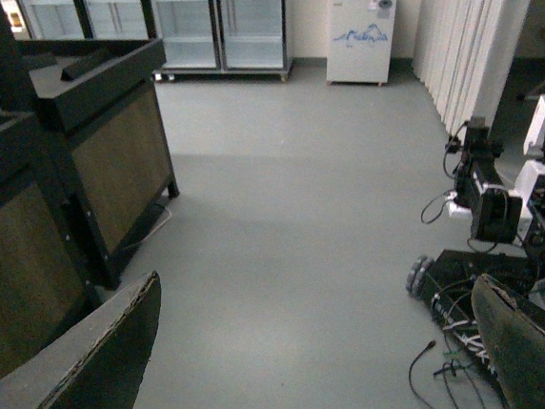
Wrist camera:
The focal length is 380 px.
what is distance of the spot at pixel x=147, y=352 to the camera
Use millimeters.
approx. 93 mm

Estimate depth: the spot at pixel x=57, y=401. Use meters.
approx. 0.063 m

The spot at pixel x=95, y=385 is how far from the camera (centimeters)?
approx. 7.3 cm

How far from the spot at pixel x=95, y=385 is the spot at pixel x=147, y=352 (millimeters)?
approx. 20 mm

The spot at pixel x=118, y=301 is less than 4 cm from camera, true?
no

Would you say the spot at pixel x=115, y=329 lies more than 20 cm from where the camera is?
no

